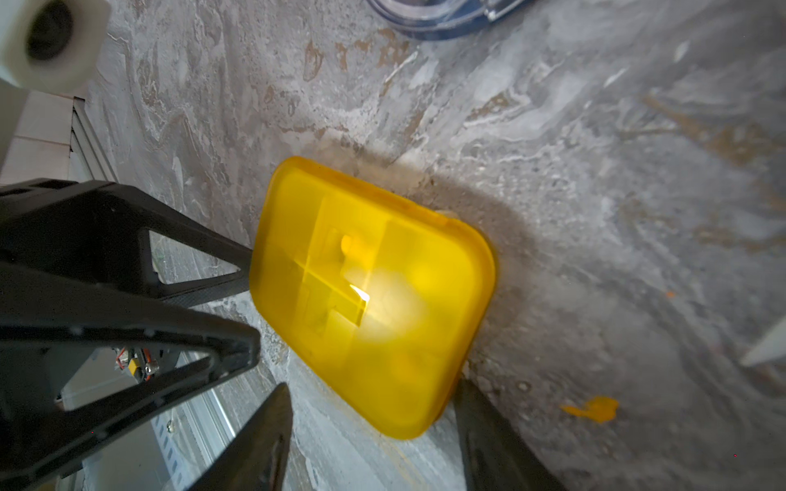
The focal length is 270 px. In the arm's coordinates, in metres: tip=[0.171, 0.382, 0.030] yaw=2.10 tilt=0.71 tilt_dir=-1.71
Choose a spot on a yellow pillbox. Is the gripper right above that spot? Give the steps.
Yellow pillbox: at (373, 297)
Going straight down, the gripper lands at: (404, 375)
Gap right in the picture ≈ 0.000 m
Gap up in the picture ≈ 0.035 m
Picture right, in the arm's axes = (cos(yaw), sin(yaw)) = (cos(2.10), sin(2.10)) = (-0.505, 0.863)
Picture up, in the arm's axes = (-sin(yaw), cos(yaw)) = (-0.863, -0.505)
Move = gap right * picture right + gap up * picture up = 0.000 * (-0.505, 0.863) + 0.035 * (-0.863, -0.505) = (-0.030, -0.018) m
Target = tip + move = (0.171, 0.382) + (-0.030, -0.018) = (0.141, 0.364) m
Distance to move = sqrt((-0.030)^2 + (-0.018)^2) = 0.035 m
Lined up (within 0.02 m)? 0.035 >= 0.02, so no
